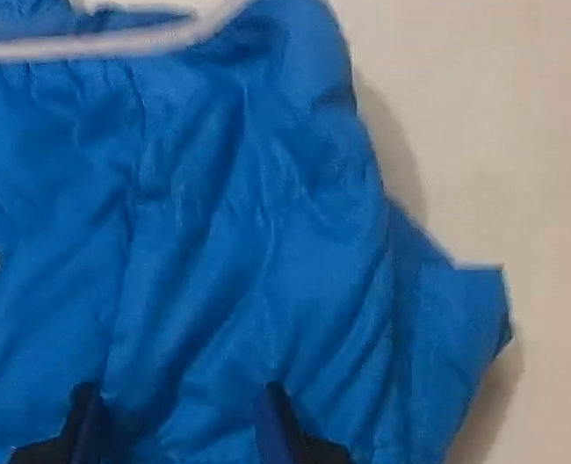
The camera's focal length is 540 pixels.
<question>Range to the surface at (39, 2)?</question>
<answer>21.1 centimetres</answer>
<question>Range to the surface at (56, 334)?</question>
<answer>13.0 centimetres</answer>
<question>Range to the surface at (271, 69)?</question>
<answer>16.2 centimetres</answer>
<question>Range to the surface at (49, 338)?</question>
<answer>13.0 centimetres</answer>
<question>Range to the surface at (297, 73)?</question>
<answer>15.7 centimetres</answer>
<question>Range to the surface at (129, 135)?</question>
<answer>15.6 centimetres</answer>
